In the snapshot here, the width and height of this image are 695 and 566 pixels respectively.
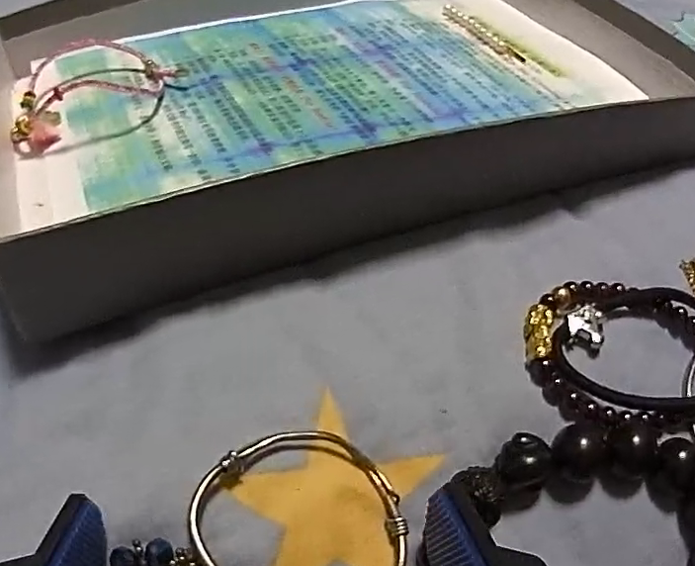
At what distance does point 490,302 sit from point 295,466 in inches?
2.91

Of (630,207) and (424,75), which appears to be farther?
(424,75)

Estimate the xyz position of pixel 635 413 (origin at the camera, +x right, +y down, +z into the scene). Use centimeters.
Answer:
(7.7, 3.2, 14.6)

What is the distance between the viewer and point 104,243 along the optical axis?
135mm

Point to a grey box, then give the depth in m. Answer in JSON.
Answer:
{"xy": [343, 187], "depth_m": 0.158}

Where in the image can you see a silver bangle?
[298,537]

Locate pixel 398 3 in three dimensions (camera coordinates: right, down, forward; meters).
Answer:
(0.033, -0.161, 0.326)

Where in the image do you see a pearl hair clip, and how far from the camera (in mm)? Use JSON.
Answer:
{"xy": [495, 38], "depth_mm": 300}

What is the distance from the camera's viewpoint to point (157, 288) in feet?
0.499

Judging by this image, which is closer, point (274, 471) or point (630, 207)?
point (274, 471)

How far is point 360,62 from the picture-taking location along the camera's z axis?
0.268 meters

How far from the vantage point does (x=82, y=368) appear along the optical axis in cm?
14.4

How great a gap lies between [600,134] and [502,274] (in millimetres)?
66

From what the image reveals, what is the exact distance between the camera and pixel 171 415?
0.450ft

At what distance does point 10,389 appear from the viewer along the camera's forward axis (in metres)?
0.138

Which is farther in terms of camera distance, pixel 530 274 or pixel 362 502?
pixel 530 274

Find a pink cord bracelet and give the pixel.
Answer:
(90, 82)

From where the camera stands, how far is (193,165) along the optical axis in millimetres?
204

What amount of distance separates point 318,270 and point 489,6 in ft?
0.823

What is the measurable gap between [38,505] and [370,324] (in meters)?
0.095

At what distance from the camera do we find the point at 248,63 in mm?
263
